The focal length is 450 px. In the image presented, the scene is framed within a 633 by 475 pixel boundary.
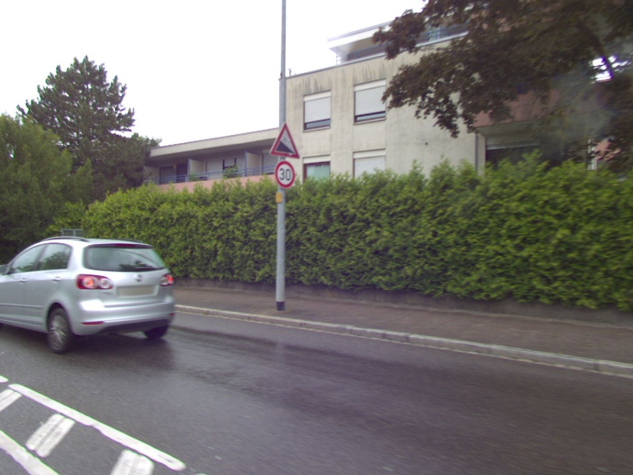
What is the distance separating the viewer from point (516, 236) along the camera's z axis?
8.81 m

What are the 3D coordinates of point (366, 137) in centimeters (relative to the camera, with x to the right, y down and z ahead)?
(202, -395, 1870)

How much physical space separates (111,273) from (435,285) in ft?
21.8

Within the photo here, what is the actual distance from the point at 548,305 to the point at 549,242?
1130 millimetres

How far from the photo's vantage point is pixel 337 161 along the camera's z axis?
19364 mm

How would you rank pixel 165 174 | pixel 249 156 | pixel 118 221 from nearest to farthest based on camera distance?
pixel 118 221
pixel 249 156
pixel 165 174

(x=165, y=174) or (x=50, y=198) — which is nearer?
(x=50, y=198)

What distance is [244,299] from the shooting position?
37.2 feet

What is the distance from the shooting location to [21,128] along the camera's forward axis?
18.9 m

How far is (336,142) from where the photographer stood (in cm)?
1940

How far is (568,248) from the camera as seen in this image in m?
8.26

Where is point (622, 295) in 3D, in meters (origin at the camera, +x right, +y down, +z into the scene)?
(4.92, 0.92, 7.93)

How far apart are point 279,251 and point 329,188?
6.61 feet

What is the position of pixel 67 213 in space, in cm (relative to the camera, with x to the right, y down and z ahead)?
(-1129, -108, 1937)

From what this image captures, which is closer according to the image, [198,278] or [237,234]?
[198,278]

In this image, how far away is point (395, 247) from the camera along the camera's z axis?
390 inches

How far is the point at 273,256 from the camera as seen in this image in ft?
39.1

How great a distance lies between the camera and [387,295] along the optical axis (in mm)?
10434

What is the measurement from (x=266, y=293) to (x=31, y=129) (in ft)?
50.2

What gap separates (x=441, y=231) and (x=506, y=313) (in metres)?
1.89

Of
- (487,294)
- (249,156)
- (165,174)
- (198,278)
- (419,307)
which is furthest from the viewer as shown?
(165,174)

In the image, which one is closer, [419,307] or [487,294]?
[487,294]

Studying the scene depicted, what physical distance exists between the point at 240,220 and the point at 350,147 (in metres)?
8.10
